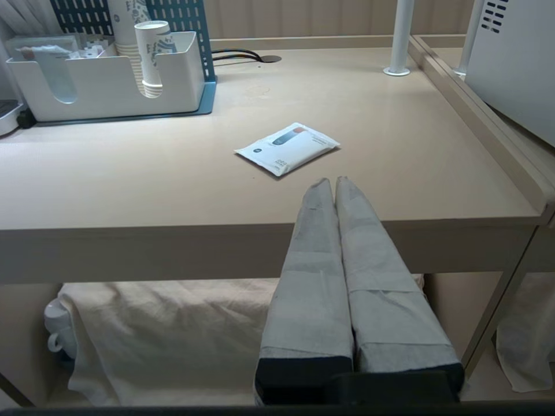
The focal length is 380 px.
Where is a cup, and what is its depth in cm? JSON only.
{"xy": [155, 41], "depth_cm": 59.4}
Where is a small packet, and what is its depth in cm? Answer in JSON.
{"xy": [296, 145], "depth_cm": 55.3}
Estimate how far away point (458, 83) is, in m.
0.687
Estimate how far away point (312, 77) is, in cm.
79.6
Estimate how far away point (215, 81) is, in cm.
77.5
